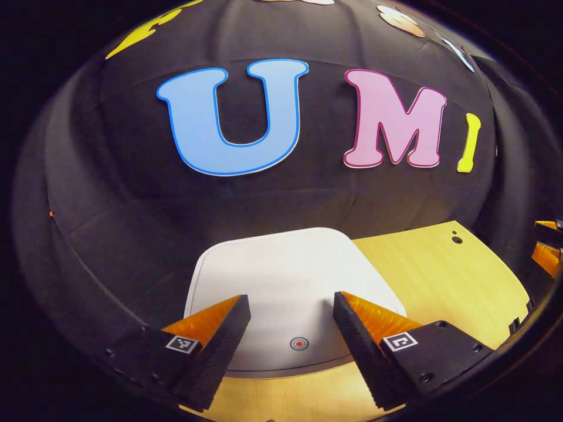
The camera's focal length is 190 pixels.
**Question:** Estimate, in the real 3D scene, the distance from point (192, 143) to the counter at (443, 275).
**Answer:** 875 mm.

**Question:** How far away does the counter at (443, 275) sit from the point where this was shot?
**Answer:** 430 mm.

**Question:** how far away is point (203, 123) from the camera in this shot
**Answer:** 344 mm.

**Question:** Point (234, 173) vs point (332, 329), which is nearer the lens?
**Answer:** Point (332, 329).

**Question:** What is the distance between the camera and point (322, 272)?
**Answer:** 199 mm.

**Question:** Can you tell me whether point (200, 173) or point (316, 76) is closer to the camera?
**Answer:** Point (316, 76).

**Question:** Would point (192, 143) be more than 200 mm from the camera in this shot? Reply YES or NO.
**Answer:** YES.

**Question:** What's the length of the vector from point (332, 329) to point (234, 173)?
**Answer:** 402 mm.

